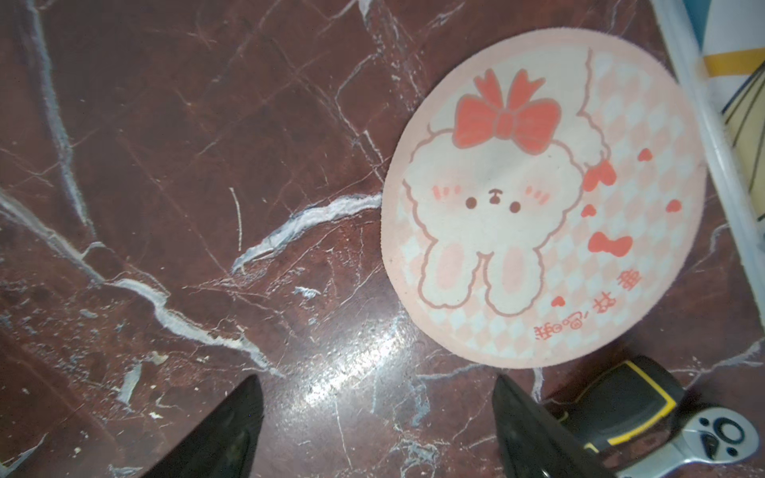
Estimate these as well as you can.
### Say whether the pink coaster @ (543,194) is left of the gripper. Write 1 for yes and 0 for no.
0

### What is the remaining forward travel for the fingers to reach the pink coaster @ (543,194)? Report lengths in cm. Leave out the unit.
8.1

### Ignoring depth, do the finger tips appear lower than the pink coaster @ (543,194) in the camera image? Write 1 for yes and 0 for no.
1

